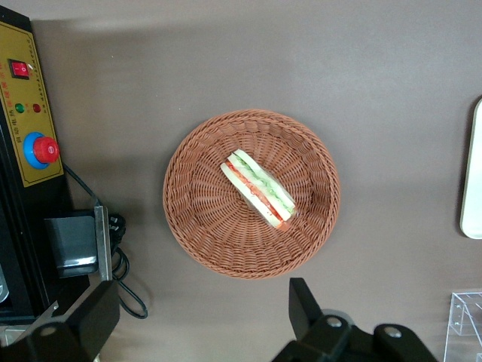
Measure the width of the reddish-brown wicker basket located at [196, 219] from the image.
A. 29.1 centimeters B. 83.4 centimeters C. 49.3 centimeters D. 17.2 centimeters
A. 29.1 centimeters
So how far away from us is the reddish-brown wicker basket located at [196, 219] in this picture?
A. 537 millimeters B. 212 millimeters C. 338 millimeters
A. 537 millimeters
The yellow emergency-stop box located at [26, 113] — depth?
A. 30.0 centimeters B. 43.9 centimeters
B. 43.9 centimeters
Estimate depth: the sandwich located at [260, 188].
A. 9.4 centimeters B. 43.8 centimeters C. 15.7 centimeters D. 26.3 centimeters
B. 43.8 centimeters
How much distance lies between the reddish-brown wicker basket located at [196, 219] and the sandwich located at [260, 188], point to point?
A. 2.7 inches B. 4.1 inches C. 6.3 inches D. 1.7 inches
C. 6.3 inches
